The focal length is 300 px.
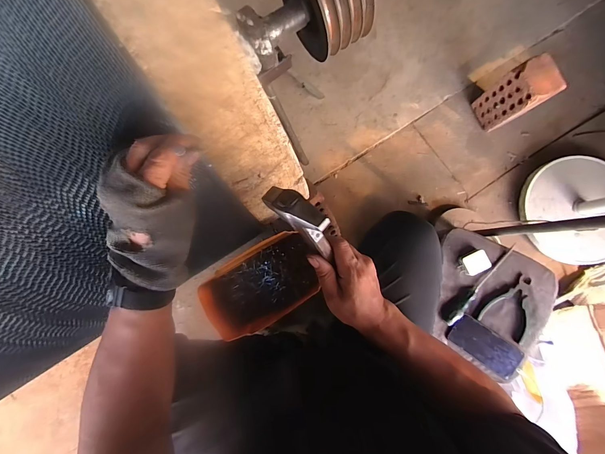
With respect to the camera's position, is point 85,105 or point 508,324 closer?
point 85,105

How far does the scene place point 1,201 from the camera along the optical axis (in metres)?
0.306

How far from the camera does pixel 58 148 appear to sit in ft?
0.992

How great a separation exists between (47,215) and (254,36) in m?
0.436

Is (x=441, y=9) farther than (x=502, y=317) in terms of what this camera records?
Yes

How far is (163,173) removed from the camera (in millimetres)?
273

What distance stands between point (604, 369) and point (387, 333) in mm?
873

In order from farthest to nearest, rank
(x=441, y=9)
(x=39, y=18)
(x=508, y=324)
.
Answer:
(x=441, y=9), (x=508, y=324), (x=39, y=18)

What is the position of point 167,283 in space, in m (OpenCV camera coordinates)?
(-0.140, 0.059, 0.308)

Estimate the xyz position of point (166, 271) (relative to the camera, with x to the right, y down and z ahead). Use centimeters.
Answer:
(-13.9, 4.6, 30.3)

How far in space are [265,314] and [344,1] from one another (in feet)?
1.877

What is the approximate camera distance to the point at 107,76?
0.961 feet

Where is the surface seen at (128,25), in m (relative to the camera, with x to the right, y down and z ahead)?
(-0.169, -0.195, 0.287)

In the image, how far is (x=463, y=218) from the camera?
892mm

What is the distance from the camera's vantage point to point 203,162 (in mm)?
363

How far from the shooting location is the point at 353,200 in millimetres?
943

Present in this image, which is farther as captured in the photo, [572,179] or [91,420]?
[572,179]

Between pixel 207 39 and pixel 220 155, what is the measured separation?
12.1 cm

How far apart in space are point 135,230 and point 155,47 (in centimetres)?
18.5

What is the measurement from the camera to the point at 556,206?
0.847 metres

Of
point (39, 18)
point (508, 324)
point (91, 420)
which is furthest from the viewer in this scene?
point (508, 324)

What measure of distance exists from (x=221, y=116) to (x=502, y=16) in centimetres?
107.7

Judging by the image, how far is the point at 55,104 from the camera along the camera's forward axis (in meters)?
0.289
